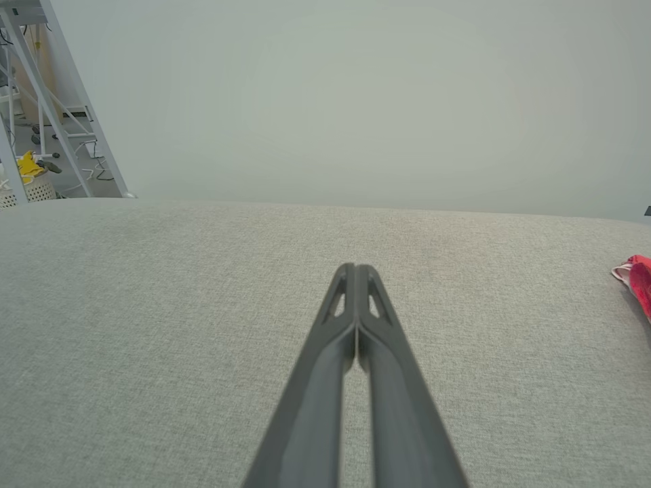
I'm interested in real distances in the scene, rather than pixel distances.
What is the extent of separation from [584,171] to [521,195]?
110 mm

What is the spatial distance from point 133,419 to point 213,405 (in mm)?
54

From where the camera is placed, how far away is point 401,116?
1.946ft

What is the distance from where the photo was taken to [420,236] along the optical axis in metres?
0.389

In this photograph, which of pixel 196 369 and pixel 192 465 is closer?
pixel 192 465

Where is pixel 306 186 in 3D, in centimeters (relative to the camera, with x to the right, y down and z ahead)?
(-4.1, -12.4, 72.7)

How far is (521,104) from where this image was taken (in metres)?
0.532

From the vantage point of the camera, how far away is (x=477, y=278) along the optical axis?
315mm

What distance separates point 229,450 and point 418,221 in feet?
1.057

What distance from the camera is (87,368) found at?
0.264 m

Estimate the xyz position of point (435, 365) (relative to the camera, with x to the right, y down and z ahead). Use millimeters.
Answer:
(80, 89, 239)

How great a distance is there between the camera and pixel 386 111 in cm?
59.4

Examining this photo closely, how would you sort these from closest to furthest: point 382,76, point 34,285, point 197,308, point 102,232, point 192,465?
point 192,465 < point 197,308 < point 34,285 < point 102,232 < point 382,76

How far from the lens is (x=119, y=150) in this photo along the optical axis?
808mm

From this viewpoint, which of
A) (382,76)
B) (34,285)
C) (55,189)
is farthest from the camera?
(55,189)

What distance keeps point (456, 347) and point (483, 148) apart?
46.0cm

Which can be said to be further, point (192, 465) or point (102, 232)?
point (102, 232)

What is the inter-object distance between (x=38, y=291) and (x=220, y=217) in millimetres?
208

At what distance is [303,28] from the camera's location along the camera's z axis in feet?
1.812

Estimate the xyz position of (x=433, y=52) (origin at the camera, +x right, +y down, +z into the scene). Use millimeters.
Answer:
(175, -311, 524)

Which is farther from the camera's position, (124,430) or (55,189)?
(55,189)

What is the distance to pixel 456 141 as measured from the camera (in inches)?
23.35

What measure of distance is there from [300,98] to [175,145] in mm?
321
